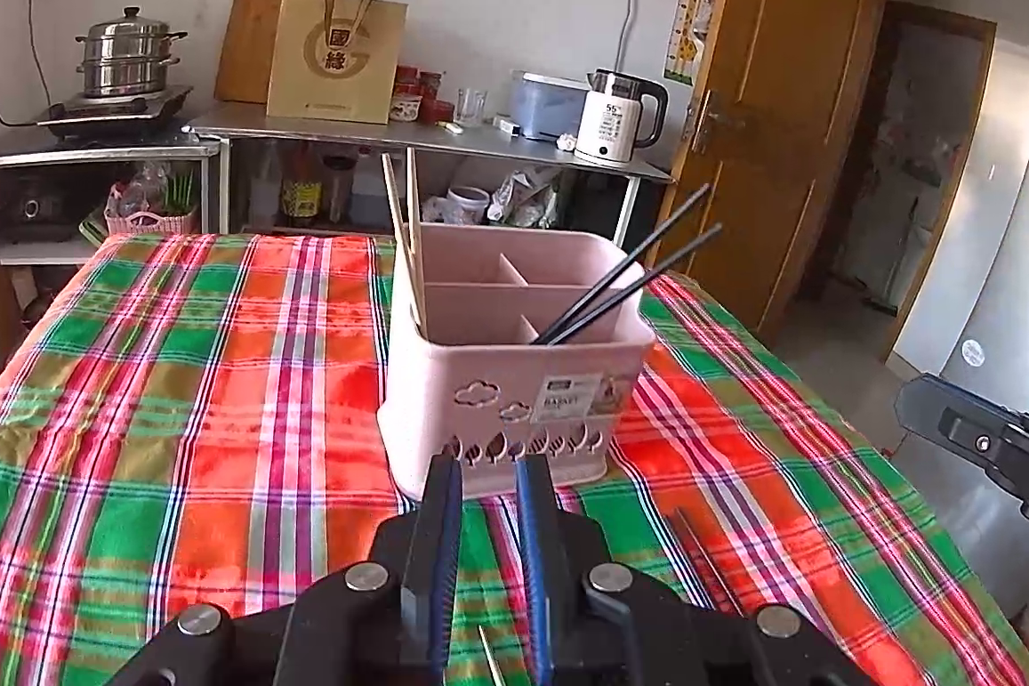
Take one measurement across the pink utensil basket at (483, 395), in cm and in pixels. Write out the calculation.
Physical size ≈ 16.9 cm
Edge pixels: (508, 490), (526, 230)
Size in the image = √((526 - 508)² + (490 - 230)²) = 261 px
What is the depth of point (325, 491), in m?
0.300
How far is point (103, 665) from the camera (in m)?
0.168
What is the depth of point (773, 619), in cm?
6.4
